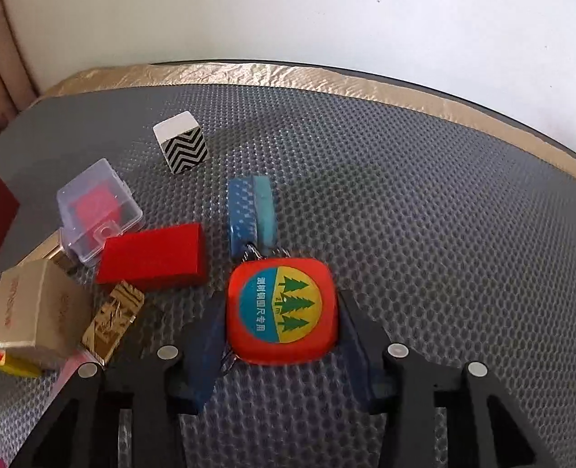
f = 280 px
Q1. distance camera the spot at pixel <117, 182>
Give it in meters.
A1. 0.145 meters

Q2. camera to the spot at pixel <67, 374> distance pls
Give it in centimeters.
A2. 8.2 centimeters

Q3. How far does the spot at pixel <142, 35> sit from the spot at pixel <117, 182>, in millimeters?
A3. 352 millimeters

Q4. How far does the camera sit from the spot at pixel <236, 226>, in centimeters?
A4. 12.0 centimeters

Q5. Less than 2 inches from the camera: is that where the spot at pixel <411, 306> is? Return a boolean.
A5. false

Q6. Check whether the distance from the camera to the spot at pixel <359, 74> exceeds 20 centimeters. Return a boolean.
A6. true

